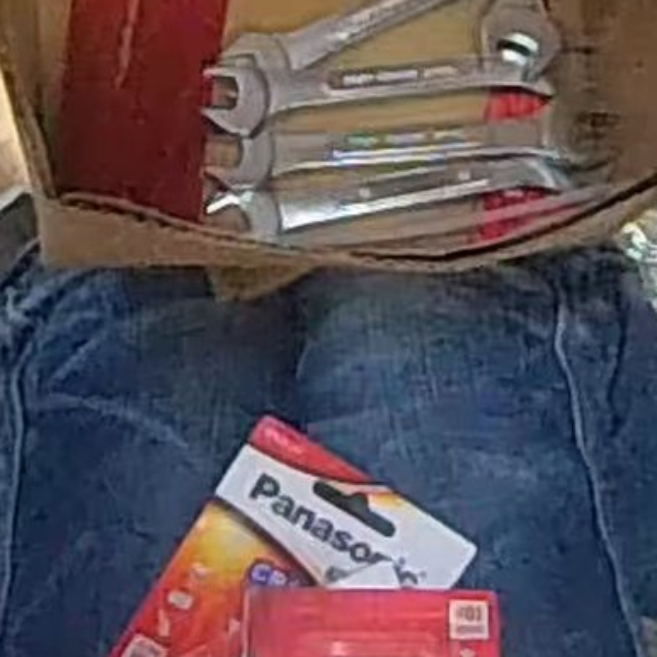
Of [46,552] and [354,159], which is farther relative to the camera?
[46,552]

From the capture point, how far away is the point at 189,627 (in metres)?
0.487

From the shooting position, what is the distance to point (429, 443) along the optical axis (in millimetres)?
496

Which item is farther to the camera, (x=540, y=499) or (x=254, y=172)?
(x=540, y=499)

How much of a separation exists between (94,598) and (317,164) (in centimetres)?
18.3

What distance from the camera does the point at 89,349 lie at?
1.675 ft

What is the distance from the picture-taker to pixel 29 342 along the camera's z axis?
530 millimetres

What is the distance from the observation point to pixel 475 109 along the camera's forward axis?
1.529 feet

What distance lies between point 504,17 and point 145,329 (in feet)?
0.572

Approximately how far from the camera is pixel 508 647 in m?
0.488

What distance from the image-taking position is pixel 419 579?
1.601 ft

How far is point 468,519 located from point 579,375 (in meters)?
0.073

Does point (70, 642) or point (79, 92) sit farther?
point (70, 642)

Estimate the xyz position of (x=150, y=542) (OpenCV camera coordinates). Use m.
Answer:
(-0.066, 0.080, 0.501)

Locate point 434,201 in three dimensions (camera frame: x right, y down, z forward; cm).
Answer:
(3.7, -4.4, 46.2)

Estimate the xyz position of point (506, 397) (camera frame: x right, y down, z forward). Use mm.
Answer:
(67, 26, 499)

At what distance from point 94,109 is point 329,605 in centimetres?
19.4

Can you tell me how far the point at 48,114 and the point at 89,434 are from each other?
0.126 metres

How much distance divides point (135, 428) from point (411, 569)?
115mm

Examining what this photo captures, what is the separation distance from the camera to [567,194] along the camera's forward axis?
1.525ft

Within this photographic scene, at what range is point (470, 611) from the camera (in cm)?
48.4
